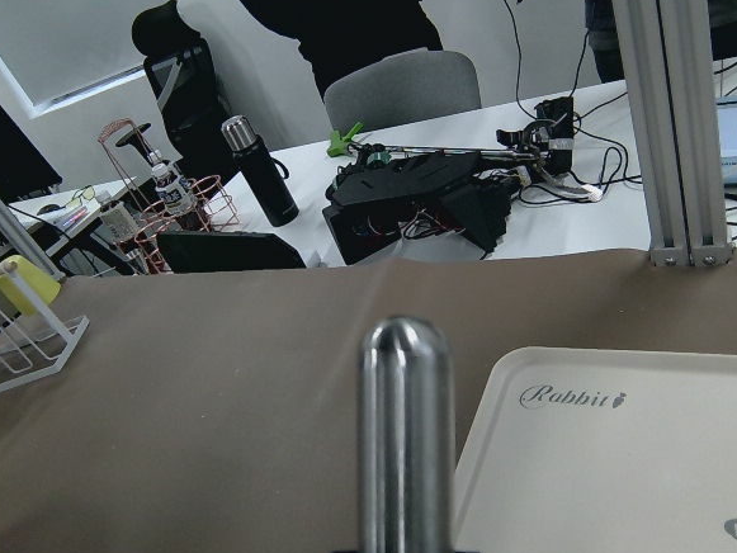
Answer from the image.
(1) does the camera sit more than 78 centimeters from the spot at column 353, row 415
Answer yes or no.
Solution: no
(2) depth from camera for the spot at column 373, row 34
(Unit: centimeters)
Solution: 163.0 centimeters
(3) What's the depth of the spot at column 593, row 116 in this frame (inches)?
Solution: 44.4 inches
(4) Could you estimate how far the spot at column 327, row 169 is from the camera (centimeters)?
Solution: 144.1 centimeters
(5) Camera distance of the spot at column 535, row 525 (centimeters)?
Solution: 43.9 centimeters
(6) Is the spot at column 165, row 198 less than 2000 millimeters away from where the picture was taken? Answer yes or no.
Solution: yes
